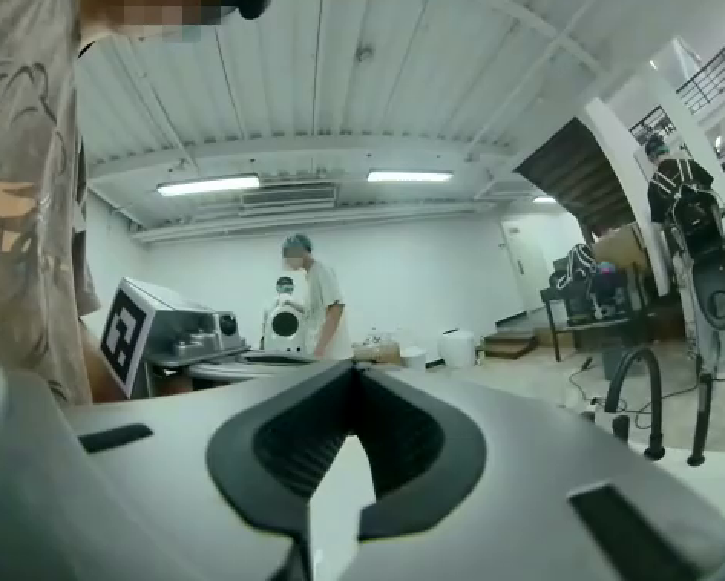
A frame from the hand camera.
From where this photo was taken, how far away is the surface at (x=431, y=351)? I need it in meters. about 3.702 m
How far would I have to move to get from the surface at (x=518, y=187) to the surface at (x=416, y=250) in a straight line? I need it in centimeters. about 243.2 cm
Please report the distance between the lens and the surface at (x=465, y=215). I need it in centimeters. about 426.6 cm
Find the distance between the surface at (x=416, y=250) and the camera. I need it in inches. about 153.9 in
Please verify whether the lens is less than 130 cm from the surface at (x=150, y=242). no
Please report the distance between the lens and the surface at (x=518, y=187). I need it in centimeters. about 368.1 cm
